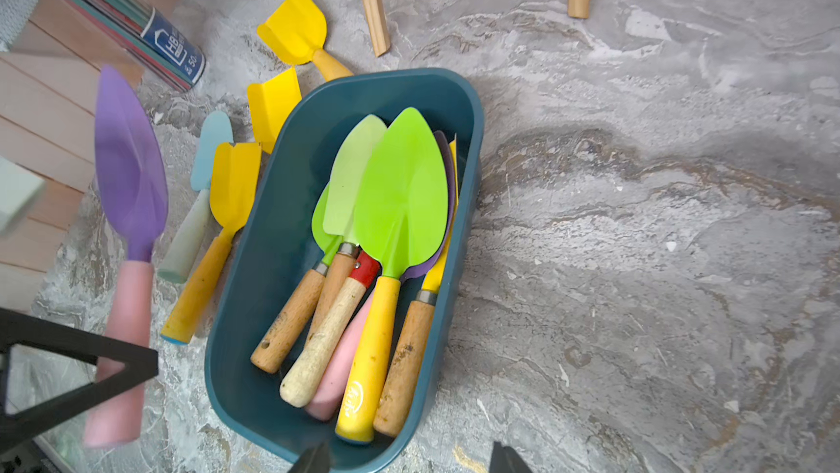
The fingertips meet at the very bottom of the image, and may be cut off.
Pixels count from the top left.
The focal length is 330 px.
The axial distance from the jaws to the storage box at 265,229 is 7 inches.
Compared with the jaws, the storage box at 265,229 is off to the left.
